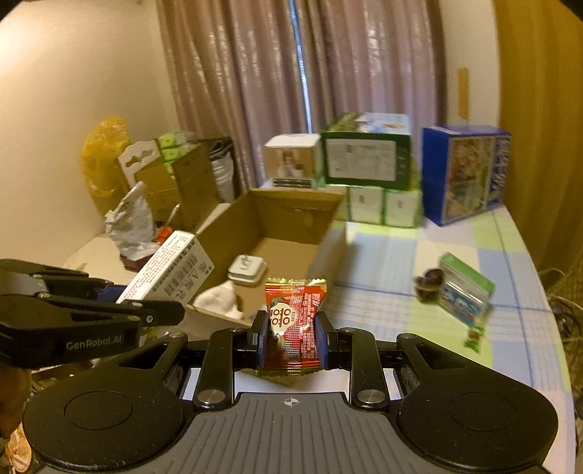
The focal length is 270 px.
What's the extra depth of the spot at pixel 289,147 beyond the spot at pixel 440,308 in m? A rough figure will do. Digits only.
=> 0.23
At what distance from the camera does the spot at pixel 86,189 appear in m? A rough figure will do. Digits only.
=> 1.33
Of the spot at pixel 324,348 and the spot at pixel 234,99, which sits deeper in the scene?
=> spot at pixel 234,99
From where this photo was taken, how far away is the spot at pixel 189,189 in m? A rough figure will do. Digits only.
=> 1.33
